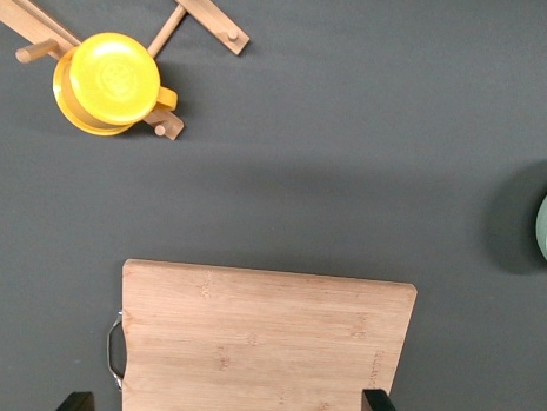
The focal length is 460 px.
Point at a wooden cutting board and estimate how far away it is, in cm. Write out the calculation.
Position in the image: (244, 355)
Endpoints: (127, 346), (396, 368)
Apparent size = sqrt((396 - 127)**2 + (368 - 346)**2) = 270 px
Actual size ~ 32.5 cm
Distance = focal length * actual size / apparent size = 460 * 32.5 / 270 = 55.4 cm
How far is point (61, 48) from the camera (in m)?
0.385
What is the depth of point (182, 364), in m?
0.547
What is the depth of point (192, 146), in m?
0.465
